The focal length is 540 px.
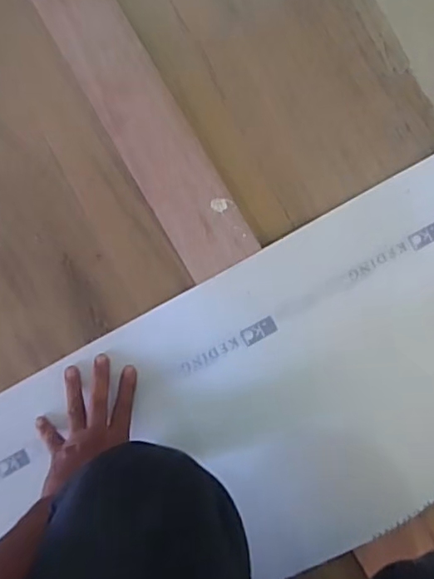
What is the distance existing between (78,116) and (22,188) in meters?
0.105

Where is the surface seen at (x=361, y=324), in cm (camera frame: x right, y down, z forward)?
(16.0, 3.6, 59.0)

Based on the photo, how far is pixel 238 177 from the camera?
0.583 m

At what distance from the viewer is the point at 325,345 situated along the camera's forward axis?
589mm

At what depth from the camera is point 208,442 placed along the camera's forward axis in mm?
610

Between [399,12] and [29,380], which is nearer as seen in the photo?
[399,12]

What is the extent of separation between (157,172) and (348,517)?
423mm

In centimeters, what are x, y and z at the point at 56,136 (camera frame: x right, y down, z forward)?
(-17.7, -17.1, 59.0)

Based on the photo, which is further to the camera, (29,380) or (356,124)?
(29,380)

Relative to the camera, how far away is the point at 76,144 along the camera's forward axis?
0.588 meters

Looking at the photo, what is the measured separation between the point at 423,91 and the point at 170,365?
0.410 m

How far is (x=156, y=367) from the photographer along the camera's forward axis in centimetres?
61.2

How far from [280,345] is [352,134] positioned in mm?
246

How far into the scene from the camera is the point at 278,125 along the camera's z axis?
0.575 metres

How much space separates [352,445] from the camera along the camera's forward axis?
0.598m

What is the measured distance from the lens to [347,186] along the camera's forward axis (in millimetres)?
583

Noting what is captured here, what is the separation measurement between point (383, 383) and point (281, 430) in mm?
123

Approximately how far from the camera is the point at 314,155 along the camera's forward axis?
579 millimetres

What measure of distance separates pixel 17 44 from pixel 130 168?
0.189 metres

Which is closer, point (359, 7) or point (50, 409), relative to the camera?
point (359, 7)

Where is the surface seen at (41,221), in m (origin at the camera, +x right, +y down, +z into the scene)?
(-0.195, -0.079, 0.612)
